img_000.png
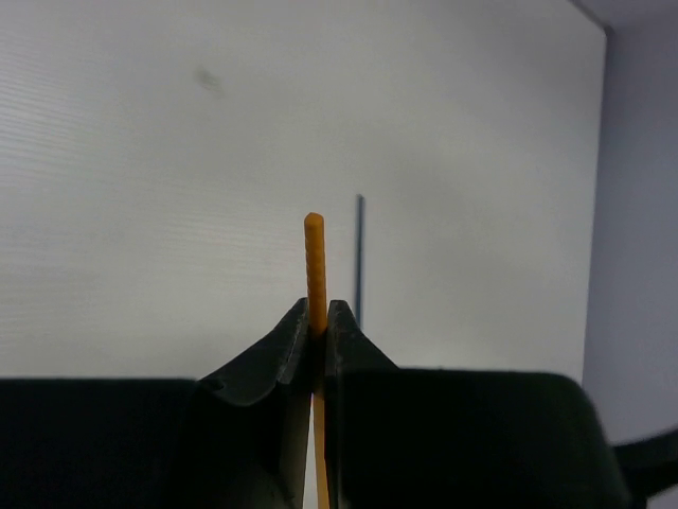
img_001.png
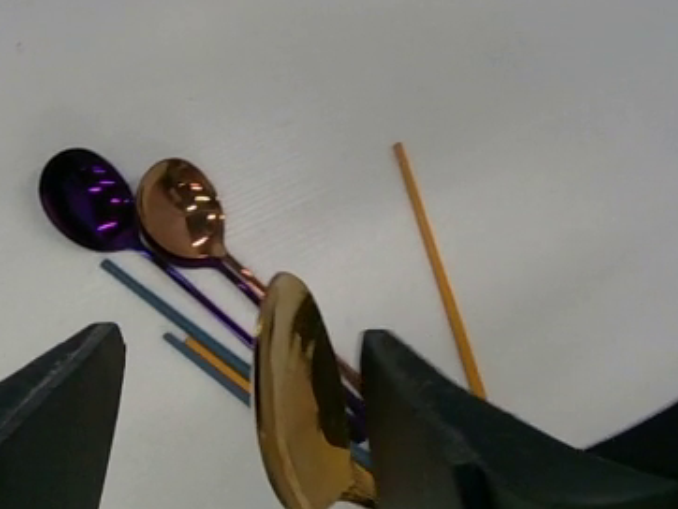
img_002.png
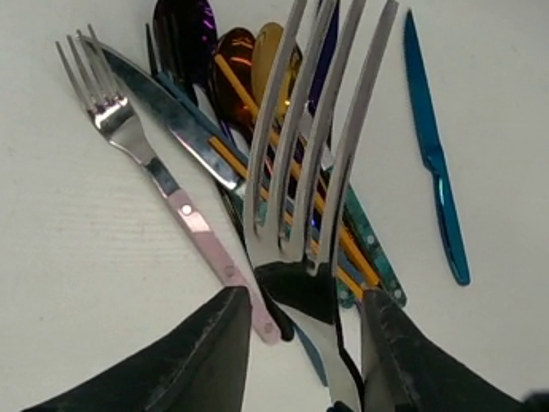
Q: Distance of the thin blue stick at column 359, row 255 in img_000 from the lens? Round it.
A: Approximately 14 inches.
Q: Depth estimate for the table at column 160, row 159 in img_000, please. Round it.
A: Approximately 10 inches.
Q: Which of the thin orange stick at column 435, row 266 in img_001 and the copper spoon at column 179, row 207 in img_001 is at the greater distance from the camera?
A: The thin orange stick.
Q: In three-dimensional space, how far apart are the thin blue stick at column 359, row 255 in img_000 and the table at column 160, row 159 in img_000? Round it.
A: Approximately 7 inches.
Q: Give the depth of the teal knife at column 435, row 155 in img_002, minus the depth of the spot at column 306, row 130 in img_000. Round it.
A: 5 inches.
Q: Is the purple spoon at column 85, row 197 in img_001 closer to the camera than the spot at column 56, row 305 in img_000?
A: No.
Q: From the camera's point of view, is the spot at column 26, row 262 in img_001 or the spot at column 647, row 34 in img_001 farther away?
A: The spot at column 647, row 34 in img_001.
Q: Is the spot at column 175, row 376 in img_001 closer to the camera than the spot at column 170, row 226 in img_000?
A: No.
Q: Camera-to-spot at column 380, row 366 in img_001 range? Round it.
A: Approximately 5 inches.
